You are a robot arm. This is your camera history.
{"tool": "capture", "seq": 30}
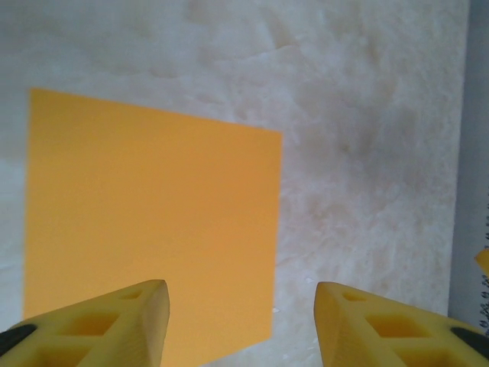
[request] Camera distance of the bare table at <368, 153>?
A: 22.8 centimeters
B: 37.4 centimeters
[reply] B: 37.4 centimeters
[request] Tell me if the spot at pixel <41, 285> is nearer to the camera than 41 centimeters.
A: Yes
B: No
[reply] A: Yes
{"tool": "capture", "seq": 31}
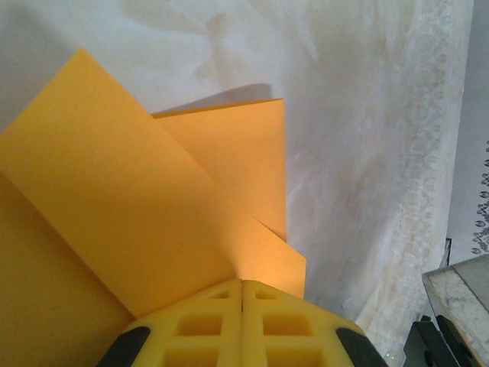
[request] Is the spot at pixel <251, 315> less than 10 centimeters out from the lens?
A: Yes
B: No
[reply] A: Yes
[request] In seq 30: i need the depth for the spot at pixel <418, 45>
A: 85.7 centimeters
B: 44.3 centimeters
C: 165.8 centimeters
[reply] B: 44.3 centimeters
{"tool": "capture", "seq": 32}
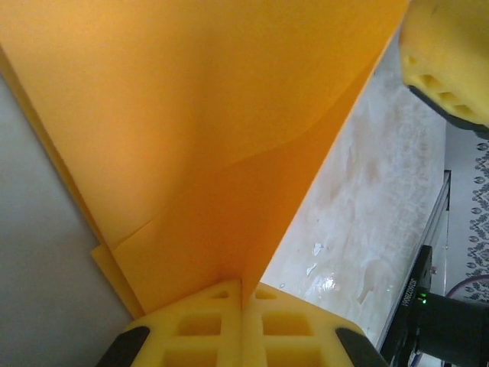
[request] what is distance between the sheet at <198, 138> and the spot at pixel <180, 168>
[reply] 0.9 centimeters
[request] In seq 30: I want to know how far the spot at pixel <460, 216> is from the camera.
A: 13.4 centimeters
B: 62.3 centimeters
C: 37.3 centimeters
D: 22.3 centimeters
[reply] B: 62.3 centimeters
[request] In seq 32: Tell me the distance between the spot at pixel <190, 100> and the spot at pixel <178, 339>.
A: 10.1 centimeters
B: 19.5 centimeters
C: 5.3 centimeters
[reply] C: 5.3 centimeters
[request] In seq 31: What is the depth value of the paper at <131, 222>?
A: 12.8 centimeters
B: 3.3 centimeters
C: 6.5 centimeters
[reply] C: 6.5 centimeters
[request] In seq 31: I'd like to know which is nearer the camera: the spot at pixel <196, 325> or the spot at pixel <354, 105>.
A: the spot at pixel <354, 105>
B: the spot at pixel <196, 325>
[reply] B: the spot at pixel <196, 325>
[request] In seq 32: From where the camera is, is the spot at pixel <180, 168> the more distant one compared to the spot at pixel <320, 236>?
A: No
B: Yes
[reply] A: No
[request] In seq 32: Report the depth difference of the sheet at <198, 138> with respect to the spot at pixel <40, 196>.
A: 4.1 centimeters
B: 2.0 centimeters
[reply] B: 2.0 centimeters
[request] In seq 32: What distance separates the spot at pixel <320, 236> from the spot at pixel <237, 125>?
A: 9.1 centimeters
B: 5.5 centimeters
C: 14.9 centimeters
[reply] A: 9.1 centimeters
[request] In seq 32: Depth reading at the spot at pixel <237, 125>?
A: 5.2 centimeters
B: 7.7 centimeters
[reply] B: 7.7 centimeters
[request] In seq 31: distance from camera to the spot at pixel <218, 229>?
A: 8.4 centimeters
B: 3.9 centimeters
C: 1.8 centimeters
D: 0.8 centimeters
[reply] A: 8.4 centimeters
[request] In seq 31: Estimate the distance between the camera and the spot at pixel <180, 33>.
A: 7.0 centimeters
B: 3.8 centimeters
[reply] A: 7.0 centimeters
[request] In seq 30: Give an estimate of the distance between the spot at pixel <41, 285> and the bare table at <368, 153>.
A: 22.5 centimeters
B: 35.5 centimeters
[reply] B: 35.5 centimeters
